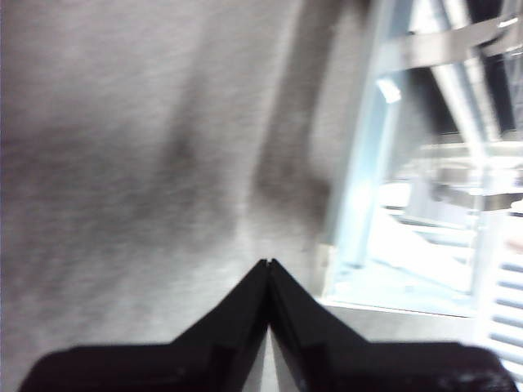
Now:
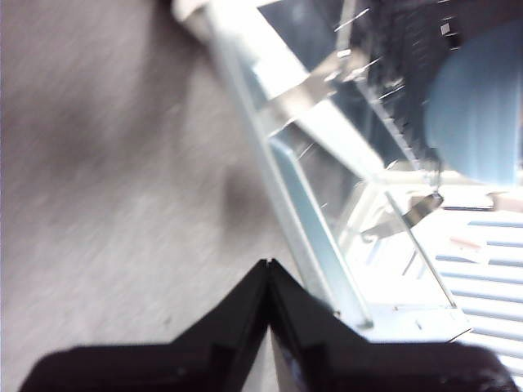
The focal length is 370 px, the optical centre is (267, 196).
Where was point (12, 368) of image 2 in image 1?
[207, 262]
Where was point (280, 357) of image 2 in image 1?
on the gripper
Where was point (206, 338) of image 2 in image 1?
on the gripper
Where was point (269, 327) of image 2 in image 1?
on the gripper
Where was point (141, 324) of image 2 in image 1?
[299, 250]
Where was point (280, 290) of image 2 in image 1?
on the gripper
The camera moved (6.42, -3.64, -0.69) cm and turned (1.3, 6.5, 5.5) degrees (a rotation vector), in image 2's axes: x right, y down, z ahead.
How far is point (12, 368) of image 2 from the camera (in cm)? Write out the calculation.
Same point in image 1: (207, 262)
Lens distortion: small
Corrected for the turn = (207, 262) rotated by (-1.3, -6.5, -5.5) degrees = (170, 280)
Disparity in x = 170 - 12 = 158 px
Pixels from centre = 170 - 267 = -97 px
Depth = (focal length * move right - pixels from centre * move ahead) / disparity = (370 * 6.42 - (-97) * (-0.69)) / 158 = (2375.4 - 66.93) / 158 = 2308.47 / 158 = 14.6 cm
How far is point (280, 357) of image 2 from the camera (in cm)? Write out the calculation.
Same point in image 1: it moves with the camera, so can't triangulate
Depth by eye: about 9.9 cm
